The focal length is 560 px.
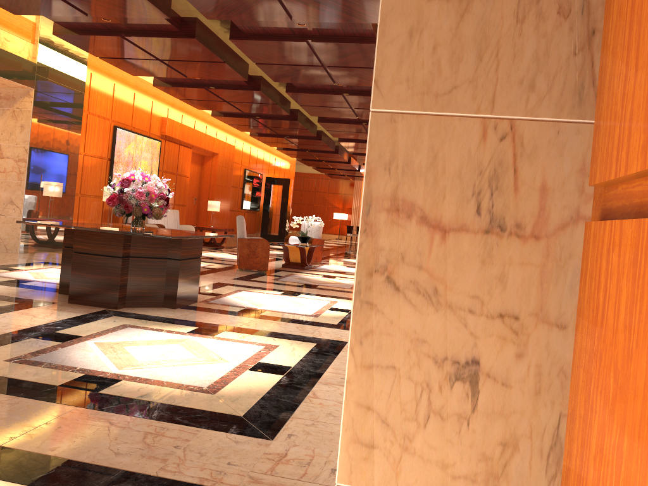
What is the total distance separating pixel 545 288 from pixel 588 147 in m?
0.22

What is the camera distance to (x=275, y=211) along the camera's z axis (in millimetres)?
24141

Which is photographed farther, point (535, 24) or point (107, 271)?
point (107, 271)

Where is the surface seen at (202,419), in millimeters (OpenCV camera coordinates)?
(-588, 962, 2707)

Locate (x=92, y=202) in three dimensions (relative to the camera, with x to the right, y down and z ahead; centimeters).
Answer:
(-463, -37, 1122)

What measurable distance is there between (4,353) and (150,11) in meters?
4.52

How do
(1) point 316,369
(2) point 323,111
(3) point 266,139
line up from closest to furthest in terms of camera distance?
1. (1) point 316,369
2. (2) point 323,111
3. (3) point 266,139

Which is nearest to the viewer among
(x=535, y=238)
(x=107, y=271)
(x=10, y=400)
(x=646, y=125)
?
(x=646, y=125)

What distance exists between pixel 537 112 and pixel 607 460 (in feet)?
1.59

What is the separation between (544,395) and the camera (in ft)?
2.74

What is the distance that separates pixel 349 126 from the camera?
1321cm

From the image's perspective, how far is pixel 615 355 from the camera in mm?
609

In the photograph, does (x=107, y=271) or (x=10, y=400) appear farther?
(x=107, y=271)

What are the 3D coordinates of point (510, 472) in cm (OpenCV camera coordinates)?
(28, 38, 84)

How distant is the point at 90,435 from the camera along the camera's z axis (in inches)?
95.0

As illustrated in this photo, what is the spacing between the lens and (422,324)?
87 cm

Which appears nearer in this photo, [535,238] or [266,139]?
[535,238]

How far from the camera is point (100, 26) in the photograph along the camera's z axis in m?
7.67

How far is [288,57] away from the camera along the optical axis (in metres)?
7.98

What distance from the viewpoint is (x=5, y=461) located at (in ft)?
6.93

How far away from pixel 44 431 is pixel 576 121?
2.46m

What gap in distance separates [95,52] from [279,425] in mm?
7737

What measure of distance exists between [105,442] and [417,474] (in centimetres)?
191
